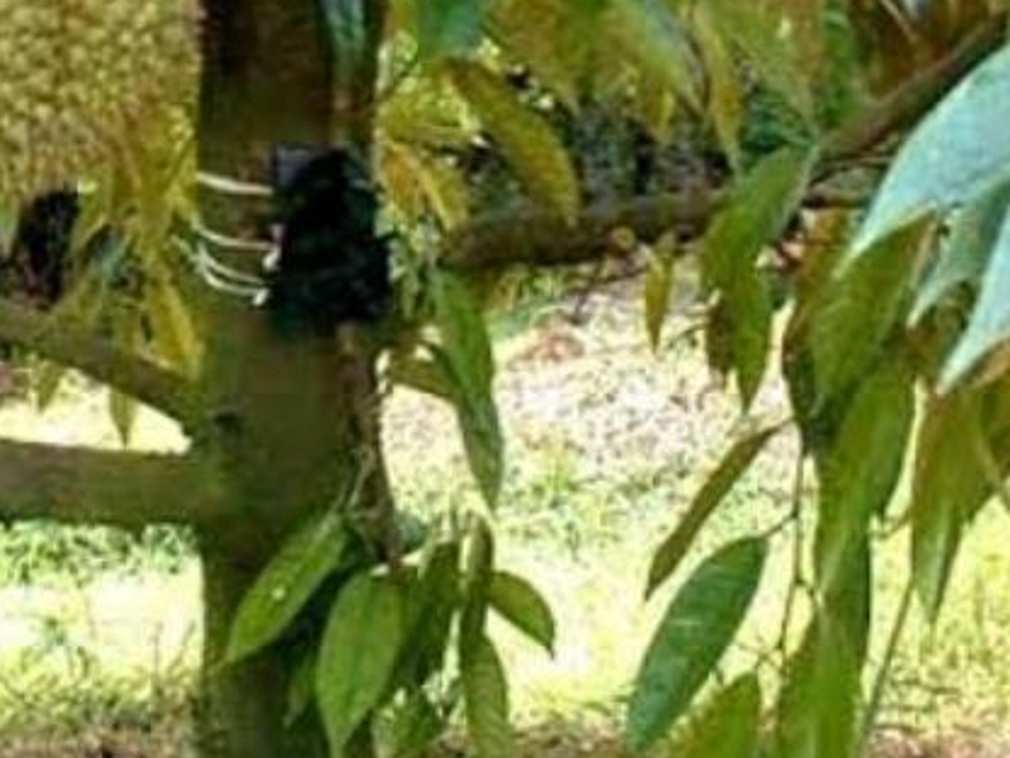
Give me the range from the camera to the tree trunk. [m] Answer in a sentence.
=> Its depth is about 2.83 meters.
